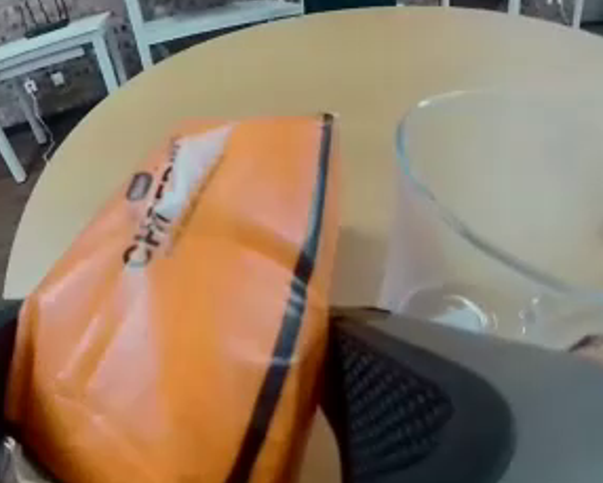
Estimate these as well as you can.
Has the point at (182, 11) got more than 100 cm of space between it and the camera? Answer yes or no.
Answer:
yes
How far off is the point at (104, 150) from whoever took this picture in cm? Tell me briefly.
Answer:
26.5 cm from the camera.
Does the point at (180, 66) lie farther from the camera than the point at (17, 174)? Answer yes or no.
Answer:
no
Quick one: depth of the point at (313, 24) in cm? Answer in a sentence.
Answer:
I'd estimate 60.0 cm.
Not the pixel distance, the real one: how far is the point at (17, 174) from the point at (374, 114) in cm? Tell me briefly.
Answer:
Roughly 194.8 cm.
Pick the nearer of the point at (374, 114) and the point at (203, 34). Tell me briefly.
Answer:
The point at (374, 114).
